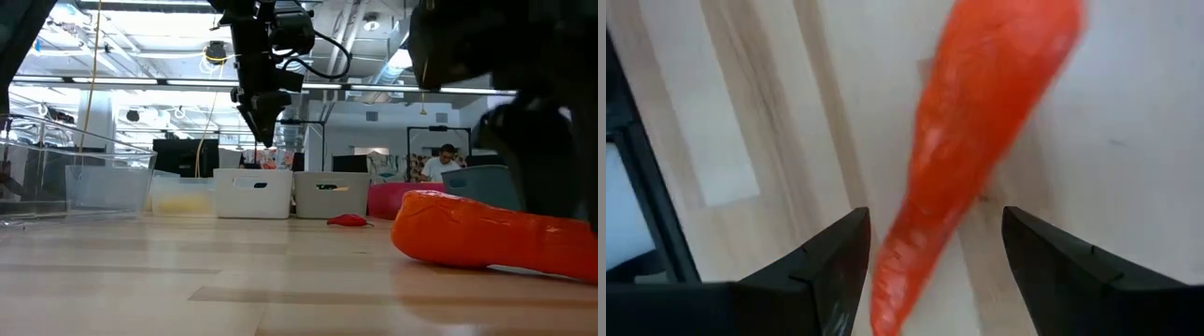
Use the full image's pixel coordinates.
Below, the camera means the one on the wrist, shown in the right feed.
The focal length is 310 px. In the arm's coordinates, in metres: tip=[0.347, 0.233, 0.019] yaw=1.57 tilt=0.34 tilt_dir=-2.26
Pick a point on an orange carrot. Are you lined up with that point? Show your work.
Orange carrot: pixel (980, 140)
Where the gripper would land: (938, 222)
Gap right in the image: about 0.015 m
Gap up in the image: about 0.030 m
Image right, in the arm's axes = (cos(yaw), sin(yaw)) = (cos(1.57), sin(1.57)) = (0.001, 1.000)
Image up, in the arm's axes = (-sin(yaw), cos(yaw)) = (-1.000, 0.001)
Move = gap right * image right + gap up * image up = 0.015 * (0.001, 1.000) + 0.030 * (-1.000, 0.001) = (-0.030, 0.015) m
Goal = tip + move = (0.347, 0.233) + (-0.030, 0.015) = (0.317, 0.248) m
Length of the move = sqrt((-0.030)^2 + 0.015^2) = 0.034 m
Lined up (within 0.02 m)? 0.034 >= 0.02, so no
